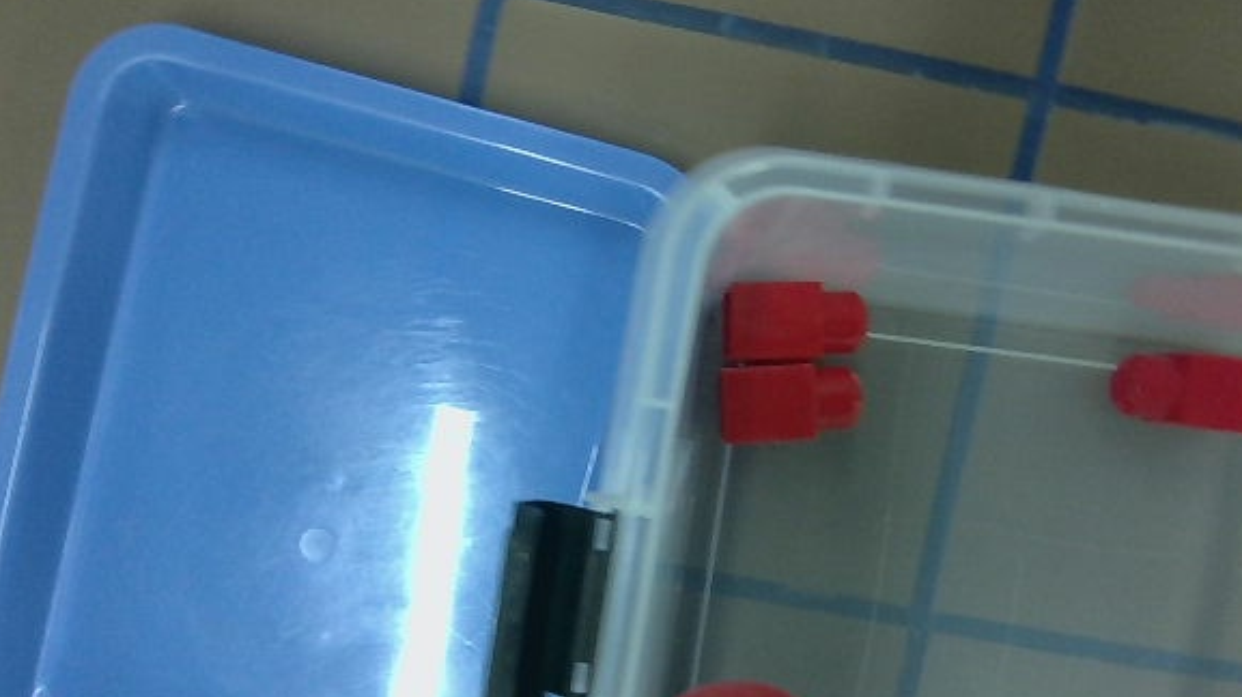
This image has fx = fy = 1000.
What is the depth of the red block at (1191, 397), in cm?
39.4
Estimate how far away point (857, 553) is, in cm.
43.7
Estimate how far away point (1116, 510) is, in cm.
43.7
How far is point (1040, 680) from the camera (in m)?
0.44
